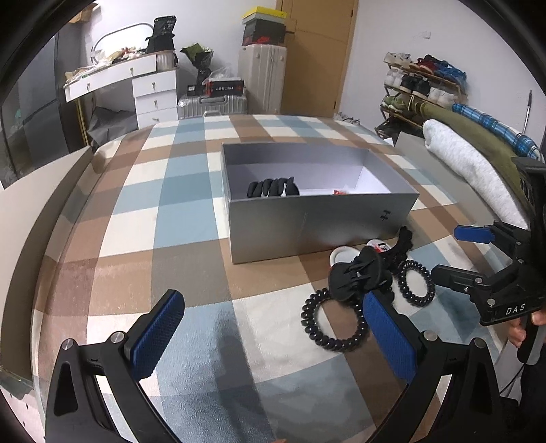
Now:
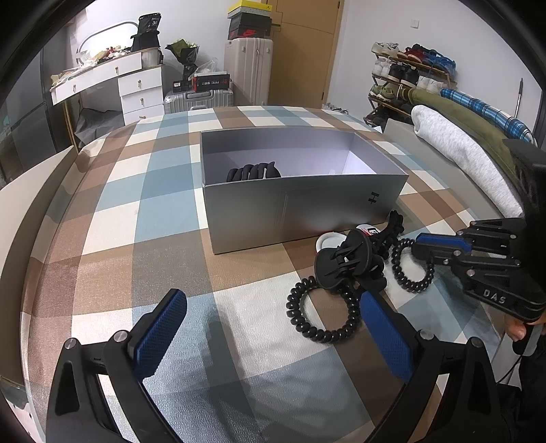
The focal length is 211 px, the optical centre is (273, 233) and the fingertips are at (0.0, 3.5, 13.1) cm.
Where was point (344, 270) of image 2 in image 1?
[356, 284]
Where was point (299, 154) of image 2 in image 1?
[315, 169]
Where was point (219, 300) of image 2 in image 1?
[237, 308]
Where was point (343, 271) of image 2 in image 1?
[355, 285]
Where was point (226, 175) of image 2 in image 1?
[247, 188]
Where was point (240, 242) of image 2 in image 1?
[259, 253]
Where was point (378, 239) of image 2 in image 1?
[389, 256]
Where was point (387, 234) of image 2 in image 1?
[398, 251]
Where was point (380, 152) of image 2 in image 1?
[392, 169]
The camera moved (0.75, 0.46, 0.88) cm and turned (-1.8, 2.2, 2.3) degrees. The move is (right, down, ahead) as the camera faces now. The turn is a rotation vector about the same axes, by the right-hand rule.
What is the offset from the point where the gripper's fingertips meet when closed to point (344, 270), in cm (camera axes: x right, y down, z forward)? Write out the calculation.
Same point in image 1: (356, 284)
Lens distortion: small
Corrected for the turn = (356, 284) rotated by (1.8, -2.2, -2.3) degrees = (348, 273)
Disparity in x = 348 - 344 = 4 px, too small to triangulate
Depth ≈ 12.6 cm
Right of the camera ≈ 4.5 cm
Down from the camera ≈ 2.4 cm
Offset = (right, down, depth) - fingertips = (4.5, 2.4, 12.6) - (0.0, 3.5, 13.1) = (4.5, -1.1, -0.5) cm
Would the fingertips close on that exact spot? maybe
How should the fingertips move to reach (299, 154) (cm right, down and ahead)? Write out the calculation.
Same point in image 1: (315, 169)
Lens distortion: small
Corrected for the turn = (315, 169) rotated by (1.8, -2.2, -2.3) degrees = (304, 161)
Disparity in y = 161 - 154 = 7 px, too small to triangulate
Depth ≈ 22.5 cm
Right of the camera ≈ 3.0 cm
Down from the camera ≈ -8.9 cm
Offset = (right, down, depth) - fingertips = (3.0, -8.9, 22.5) - (0.0, 3.5, 13.1) = (3.0, -12.4, 9.4) cm
Would the fingertips close on that exact spot? no
